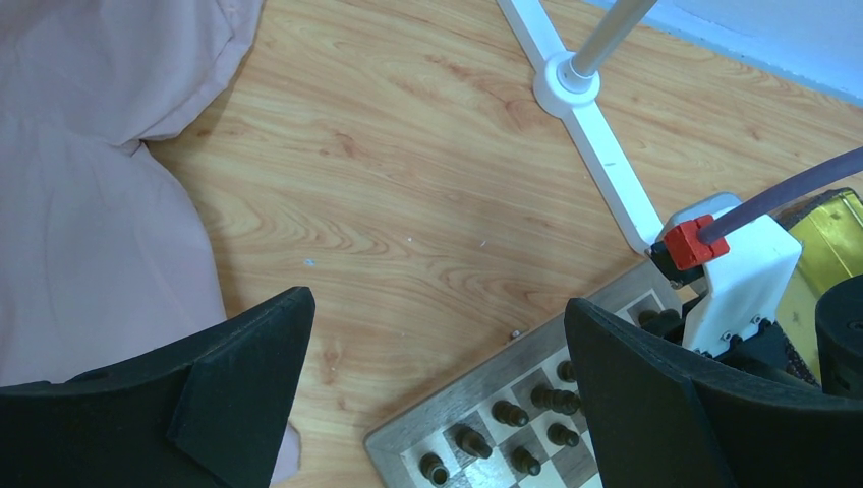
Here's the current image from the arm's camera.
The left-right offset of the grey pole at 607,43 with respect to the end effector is 131 mm right.
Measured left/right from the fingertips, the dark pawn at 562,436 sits 91 mm right.
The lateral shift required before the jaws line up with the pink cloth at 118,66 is 235 mm left.
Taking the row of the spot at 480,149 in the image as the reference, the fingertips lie below it.
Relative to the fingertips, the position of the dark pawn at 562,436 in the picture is lower.
